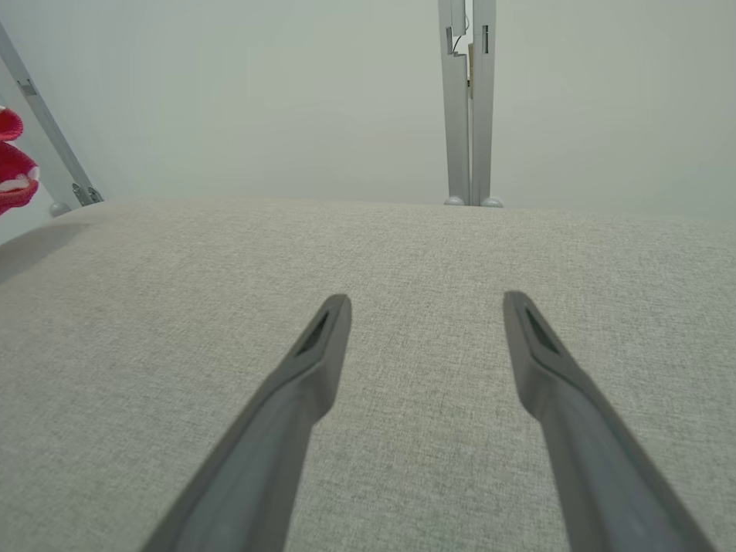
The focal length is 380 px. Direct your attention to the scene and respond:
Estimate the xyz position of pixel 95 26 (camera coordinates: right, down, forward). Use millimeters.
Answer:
(-533, -489, 776)

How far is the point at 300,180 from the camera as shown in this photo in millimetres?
800

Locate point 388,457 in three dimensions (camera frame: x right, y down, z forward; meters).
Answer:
(0.010, 0.083, 0.174)

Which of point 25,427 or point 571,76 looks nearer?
point 25,427

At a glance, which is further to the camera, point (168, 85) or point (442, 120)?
point (168, 85)

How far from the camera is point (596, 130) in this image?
0.524 metres

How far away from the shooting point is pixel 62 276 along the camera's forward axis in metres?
0.376

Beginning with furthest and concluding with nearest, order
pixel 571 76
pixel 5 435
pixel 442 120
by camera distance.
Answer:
pixel 442 120
pixel 571 76
pixel 5 435

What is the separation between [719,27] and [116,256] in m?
0.726

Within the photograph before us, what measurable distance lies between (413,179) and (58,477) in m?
0.616

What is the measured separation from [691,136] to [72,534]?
727 millimetres

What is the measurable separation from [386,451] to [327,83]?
2.084ft

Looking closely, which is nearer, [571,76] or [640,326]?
[640,326]

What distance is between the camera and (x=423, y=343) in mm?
223

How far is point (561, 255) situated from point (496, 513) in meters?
0.194

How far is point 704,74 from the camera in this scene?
0.432 metres

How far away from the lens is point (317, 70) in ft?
2.131

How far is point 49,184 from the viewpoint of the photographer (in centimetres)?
96.4

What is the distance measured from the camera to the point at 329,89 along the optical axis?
25.99 inches

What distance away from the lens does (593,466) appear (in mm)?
58

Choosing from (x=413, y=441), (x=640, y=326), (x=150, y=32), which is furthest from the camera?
(x=150, y=32)

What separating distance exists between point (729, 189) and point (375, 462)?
0.651m

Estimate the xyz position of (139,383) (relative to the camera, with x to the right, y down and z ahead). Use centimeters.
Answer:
(-13.5, 6.4, 24.1)
